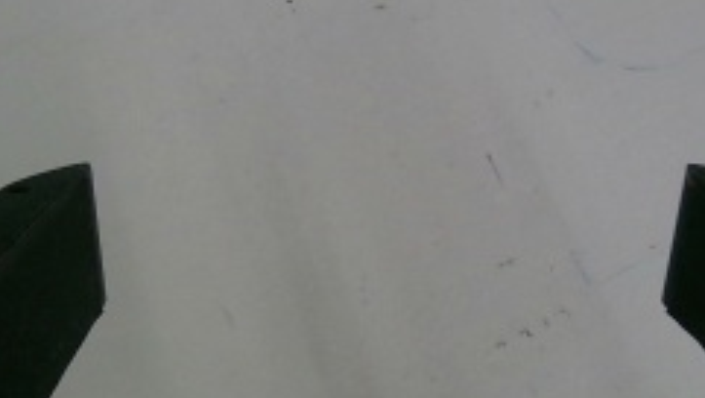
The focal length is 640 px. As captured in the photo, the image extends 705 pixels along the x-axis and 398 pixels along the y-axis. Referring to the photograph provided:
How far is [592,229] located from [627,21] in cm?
10.4

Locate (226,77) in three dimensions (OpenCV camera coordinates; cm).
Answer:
(-5.5, -5.3, 27.2)

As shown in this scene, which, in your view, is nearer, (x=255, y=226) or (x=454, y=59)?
(x=255, y=226)

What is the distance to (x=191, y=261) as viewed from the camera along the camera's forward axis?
0.251 metres

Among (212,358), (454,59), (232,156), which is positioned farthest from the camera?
(454,59)

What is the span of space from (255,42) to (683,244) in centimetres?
21.8

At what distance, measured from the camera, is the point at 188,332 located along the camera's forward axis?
0.244 m

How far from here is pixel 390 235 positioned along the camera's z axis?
0.854 feet

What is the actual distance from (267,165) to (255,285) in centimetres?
4.9

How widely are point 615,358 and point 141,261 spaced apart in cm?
18.8

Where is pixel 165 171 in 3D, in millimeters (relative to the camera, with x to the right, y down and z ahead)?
(-77, -12, 259)

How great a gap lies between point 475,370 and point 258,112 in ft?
0.444

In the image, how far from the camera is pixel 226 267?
0.251m

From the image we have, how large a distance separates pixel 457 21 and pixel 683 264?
8.43 inches

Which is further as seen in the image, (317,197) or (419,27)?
(419,27)

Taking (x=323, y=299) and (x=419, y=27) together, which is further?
(x=419, y=27)

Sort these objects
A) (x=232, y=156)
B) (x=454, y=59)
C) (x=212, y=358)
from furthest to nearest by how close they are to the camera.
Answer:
1. (x=454, y=59)
2. (x=232, y=156)
3. (x=212, y=358)

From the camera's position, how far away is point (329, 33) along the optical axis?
11.10 inches

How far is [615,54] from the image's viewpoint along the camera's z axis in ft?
0.959

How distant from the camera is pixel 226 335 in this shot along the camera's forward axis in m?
0.245

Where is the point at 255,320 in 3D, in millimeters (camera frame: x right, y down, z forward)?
(-37, 46, 247)

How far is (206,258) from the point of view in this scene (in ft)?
0.825

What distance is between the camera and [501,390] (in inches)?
9.79
